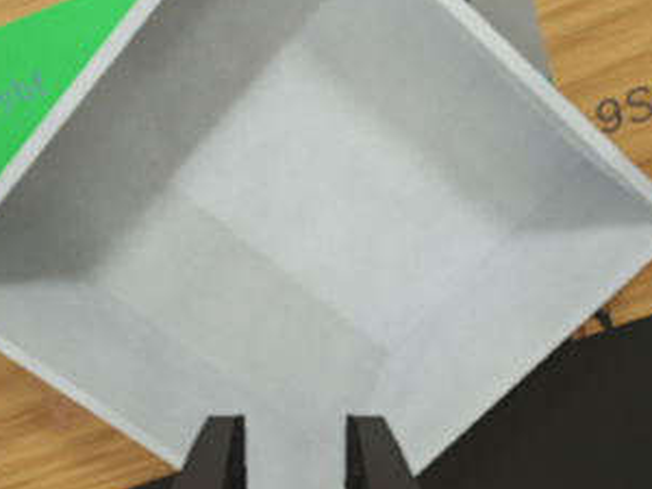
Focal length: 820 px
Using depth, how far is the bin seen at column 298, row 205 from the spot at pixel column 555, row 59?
I get 10.5 centimeters.
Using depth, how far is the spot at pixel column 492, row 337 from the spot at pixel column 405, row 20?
I get 11.2 centimeters.
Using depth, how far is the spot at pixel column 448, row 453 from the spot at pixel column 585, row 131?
I get 17.7 centimeters.
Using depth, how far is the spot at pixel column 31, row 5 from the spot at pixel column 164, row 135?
I get 6.2 centimeters.
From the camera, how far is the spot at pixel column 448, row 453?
Approximately 35.8 centimeters.
